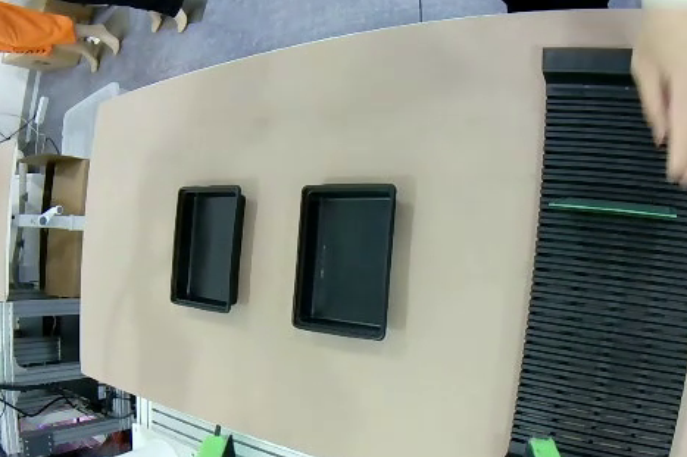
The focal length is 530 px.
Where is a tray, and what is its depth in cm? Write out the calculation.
Pixel: (346, 221)
Endpoints: (338, 333), (349, 184)
Apparent size = √((349 - 338)² + (333 - 184)²) = 149 px
True size ≈ 19.0 cm
Depth = focal length · true size / apparent size = 530 · 19.0 / 149 = 67.6 cm
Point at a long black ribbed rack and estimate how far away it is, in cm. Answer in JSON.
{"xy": [621, 232], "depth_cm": 49.4}
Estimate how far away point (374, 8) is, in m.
1.61
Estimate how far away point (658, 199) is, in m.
0.47
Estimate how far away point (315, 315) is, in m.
0.71
